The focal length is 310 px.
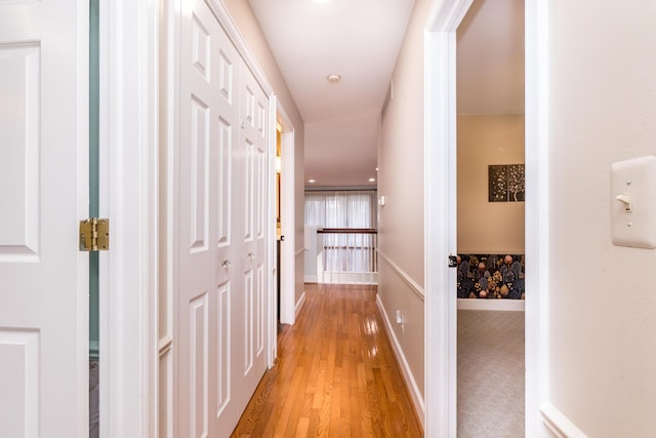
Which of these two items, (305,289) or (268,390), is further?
(305,289)

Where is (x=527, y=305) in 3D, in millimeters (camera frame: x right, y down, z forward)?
(435, 188, 677)

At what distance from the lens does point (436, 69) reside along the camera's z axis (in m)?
1.54

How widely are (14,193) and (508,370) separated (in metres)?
2.95

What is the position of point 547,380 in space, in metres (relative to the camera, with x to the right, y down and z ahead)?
(0.44, 0.32, 0.62)

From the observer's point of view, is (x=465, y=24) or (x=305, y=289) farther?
(x=305, y=289)

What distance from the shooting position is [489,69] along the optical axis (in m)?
2.74

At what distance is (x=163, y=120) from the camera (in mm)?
1046

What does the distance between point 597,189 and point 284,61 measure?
2.65 metres

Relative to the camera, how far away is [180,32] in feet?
3.75

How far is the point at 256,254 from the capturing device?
2.14 m

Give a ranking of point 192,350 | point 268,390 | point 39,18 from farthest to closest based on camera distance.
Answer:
point 268,390 → point 192,350 → point 39,18

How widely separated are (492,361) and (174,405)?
7.87 feet

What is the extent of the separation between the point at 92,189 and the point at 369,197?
9.71m

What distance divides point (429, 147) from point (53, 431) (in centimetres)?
174

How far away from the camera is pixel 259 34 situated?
2.19 metres

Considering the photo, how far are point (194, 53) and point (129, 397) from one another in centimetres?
123

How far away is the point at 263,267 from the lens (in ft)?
7.61

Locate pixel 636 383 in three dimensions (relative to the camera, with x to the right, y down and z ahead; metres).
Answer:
(0.43, 0.23, 0.44)

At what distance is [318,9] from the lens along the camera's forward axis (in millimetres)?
2004

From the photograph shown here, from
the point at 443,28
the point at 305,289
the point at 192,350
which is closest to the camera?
the point at 192,350

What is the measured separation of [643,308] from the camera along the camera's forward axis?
1.40ft

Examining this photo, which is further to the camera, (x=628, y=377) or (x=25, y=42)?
(x=25, y=42)
